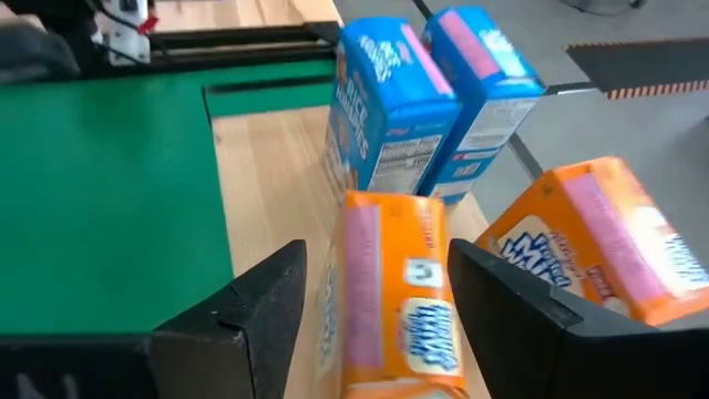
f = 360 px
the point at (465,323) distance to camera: 9.5 cm.
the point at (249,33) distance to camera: 57.7 cm.
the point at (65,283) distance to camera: 35.3 cm.
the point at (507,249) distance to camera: 19.6 cm.
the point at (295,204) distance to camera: 27.3 cm.
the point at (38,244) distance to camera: 36.8 cm.
